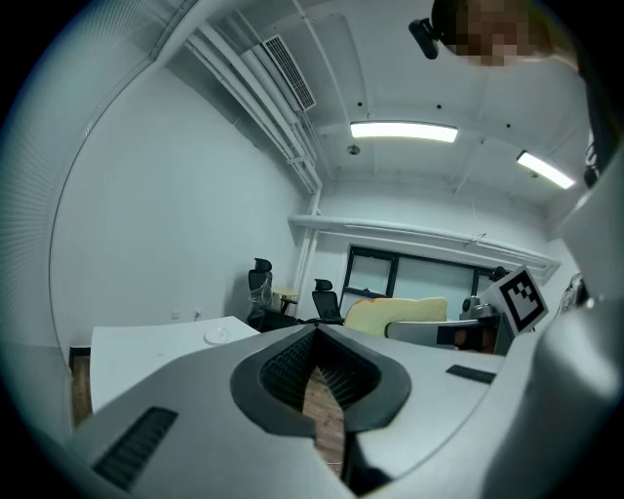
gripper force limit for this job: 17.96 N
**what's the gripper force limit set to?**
17.96 N

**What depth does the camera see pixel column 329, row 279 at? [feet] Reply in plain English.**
That's 9.2 feet.

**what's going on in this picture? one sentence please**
a fisheye view past a grey gripper with black pads shows a white-walled room with a white table, black office chairs, something pale yellow in the back and a person with a blurred face at the top right.

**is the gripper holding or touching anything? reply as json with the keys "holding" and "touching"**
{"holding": null, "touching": null}

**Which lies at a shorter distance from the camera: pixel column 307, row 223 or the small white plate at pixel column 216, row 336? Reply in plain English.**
The small white plate at pixel column 216, row 336 is closer to the camera.

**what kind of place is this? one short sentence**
it's an indoor office-like room with white walls and ceiling lights.

